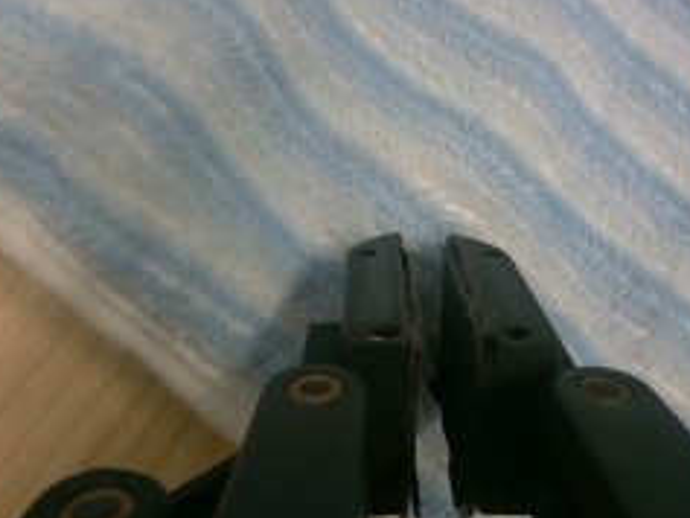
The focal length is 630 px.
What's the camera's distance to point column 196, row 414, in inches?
4.3 inches.
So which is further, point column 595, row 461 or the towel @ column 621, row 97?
The towel @ column 621, row 97.
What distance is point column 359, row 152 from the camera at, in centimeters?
12.7 centimeters.
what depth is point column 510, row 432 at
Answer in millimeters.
79 millimeters.
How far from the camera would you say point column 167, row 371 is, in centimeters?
11.1 centimeters.
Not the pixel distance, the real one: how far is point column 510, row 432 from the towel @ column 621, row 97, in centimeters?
9.1 centimeters.
